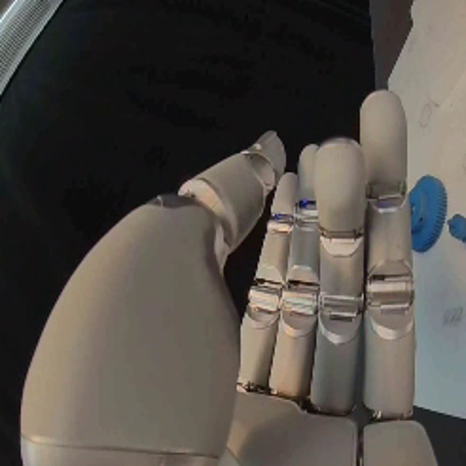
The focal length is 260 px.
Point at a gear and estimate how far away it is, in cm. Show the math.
Location: (427, 213)
Opposite edges: (428, 177), (428, 249)
Apparent size = 249 - 177 = 72 px
Real size: about 5.4 cm
Depth = focal length * real size / apparent size = 260 * 5.4 / 72 = 19.5 cm
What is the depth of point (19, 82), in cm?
103.0
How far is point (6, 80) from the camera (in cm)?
107.3
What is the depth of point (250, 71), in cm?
72.2
